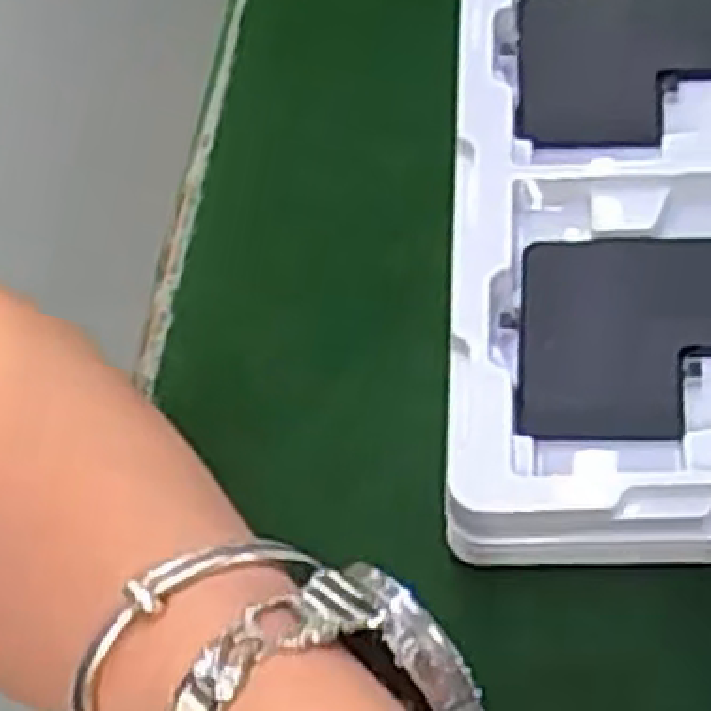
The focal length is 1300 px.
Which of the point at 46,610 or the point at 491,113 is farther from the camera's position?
the point at 491,113

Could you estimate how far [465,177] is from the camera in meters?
0.383

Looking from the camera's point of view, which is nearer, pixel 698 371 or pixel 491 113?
pixel 698 371

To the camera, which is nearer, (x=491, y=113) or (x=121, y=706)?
(x=121, y=706)

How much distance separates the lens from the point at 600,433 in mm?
331

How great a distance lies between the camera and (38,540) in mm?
284

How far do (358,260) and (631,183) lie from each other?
8.5cm

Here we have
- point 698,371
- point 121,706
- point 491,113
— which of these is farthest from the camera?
point 491,113

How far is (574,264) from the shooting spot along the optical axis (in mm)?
364

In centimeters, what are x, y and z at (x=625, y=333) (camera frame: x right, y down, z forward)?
(7.2, -0.6, 34.5)

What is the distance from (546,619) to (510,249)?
0.104 m

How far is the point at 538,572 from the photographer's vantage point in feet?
1.109

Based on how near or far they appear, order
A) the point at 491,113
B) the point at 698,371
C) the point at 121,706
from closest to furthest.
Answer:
the point at 121,706
the point at 698,371
the point at 491,113

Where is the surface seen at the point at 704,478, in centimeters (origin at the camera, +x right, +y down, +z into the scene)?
(8.6, 3.0, 31.2)

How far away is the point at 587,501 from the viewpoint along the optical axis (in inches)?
12.27

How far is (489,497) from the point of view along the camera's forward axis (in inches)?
12.46

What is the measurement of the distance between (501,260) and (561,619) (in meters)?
0.101

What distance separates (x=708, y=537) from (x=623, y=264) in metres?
0.086

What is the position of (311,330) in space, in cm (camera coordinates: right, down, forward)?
(-1.2, -0.7, 39.2)

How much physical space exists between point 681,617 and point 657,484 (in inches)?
1.63

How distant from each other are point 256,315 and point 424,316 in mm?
52

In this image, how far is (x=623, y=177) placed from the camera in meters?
0.373

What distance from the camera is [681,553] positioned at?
0.325 meters
